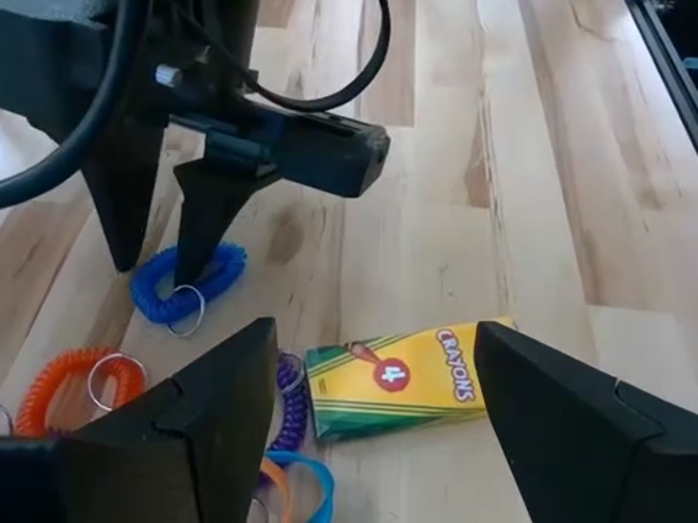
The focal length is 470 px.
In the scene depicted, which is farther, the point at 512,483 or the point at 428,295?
the point at 428,295

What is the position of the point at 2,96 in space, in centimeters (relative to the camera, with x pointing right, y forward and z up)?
(-11.3, 14.8, 5.4)

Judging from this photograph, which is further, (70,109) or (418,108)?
(418,108)

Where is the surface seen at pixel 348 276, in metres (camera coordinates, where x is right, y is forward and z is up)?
(-0.001, 0.241, -0.008)

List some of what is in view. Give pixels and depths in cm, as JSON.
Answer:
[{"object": "crayon box", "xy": [400, 381], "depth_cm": 19.8}]

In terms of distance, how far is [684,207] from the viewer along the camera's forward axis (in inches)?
11.15

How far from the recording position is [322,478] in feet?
0.58

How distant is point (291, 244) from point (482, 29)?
0.26 meters

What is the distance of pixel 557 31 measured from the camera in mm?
387

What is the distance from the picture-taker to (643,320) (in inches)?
9.32

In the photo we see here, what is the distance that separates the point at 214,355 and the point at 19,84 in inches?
4.88

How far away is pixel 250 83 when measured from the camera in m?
0.20

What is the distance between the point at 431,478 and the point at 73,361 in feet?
0.52

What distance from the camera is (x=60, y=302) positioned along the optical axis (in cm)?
22.1

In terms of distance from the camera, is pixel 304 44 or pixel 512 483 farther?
pixel 304 44

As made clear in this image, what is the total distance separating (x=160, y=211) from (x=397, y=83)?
187 mm

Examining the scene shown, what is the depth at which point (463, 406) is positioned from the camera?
19.4 cm

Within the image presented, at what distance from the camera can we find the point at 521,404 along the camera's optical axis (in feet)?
0.28
